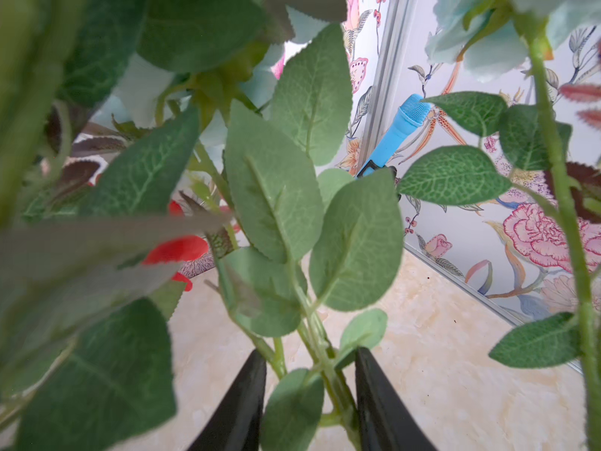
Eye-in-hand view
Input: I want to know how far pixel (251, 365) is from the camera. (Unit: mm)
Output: 85 mm.
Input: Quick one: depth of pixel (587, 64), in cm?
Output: 34.0 cm.
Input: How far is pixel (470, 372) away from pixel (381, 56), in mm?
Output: 597 mm.
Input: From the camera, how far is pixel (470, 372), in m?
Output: 0.398 m.
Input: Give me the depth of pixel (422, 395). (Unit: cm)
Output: 37.0 cm.
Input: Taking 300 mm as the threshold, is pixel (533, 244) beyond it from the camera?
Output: Yes.
